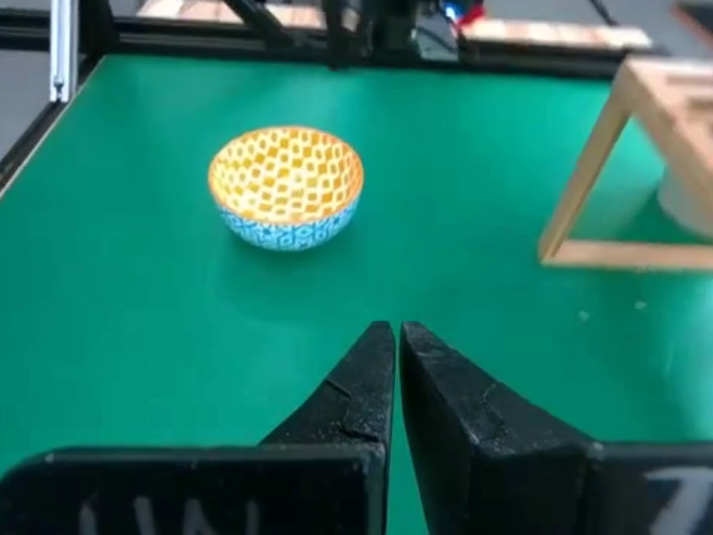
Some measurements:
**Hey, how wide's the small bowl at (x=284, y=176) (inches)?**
4.5 inches

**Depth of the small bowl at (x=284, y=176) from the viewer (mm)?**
428 millimeters

